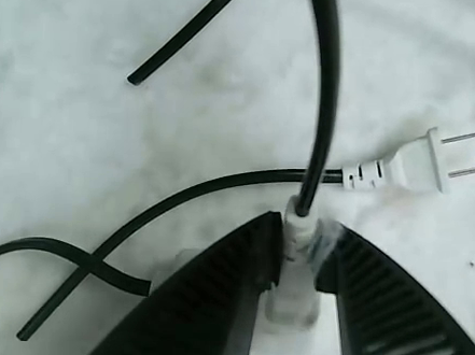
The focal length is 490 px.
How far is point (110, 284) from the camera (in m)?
0.171
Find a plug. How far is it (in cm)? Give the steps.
Location: (417, 168)
Opposite edges: (416, 191), (418, 139)
Apparent size = √((418 − 416)² + (191 − 139)²) = 52 px
True size ≈ 1.9 cm
Distance from the camera = focal length × true size / apparent size = 490 × 1.9 / 52 = 17.9 cm
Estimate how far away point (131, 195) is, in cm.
18.7
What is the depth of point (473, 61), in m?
0.206
